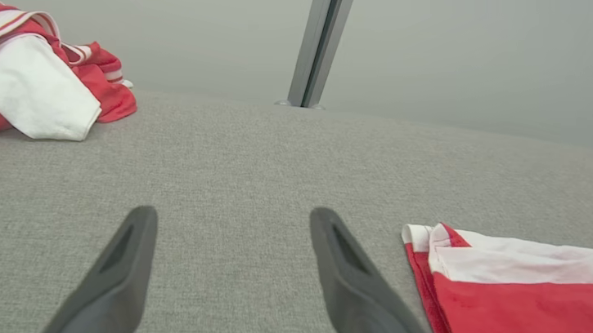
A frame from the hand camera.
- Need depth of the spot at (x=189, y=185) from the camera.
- 286 mm
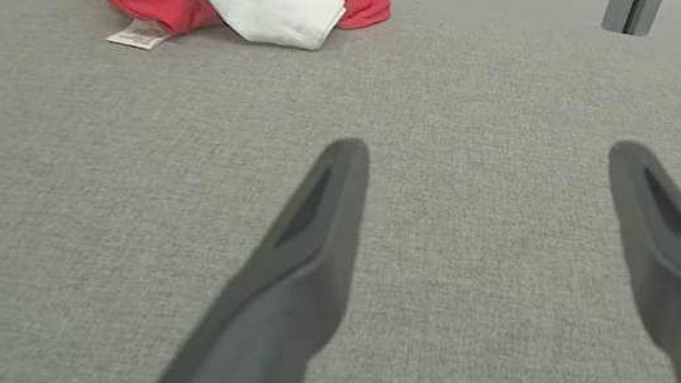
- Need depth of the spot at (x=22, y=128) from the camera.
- 313 mm
